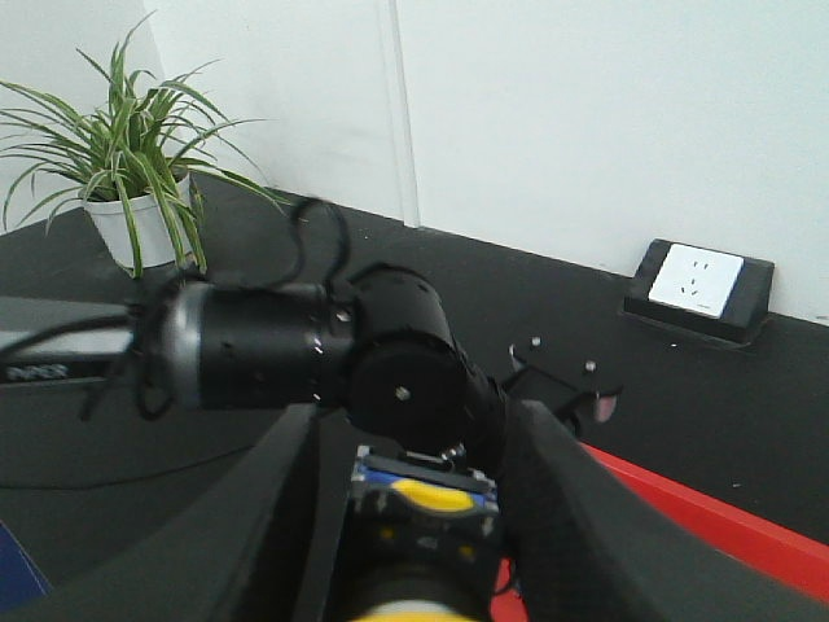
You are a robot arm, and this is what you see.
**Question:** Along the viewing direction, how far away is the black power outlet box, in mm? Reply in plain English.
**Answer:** The depth is 749 mm.

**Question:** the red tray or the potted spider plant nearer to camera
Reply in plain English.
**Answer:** Closer: the red tray

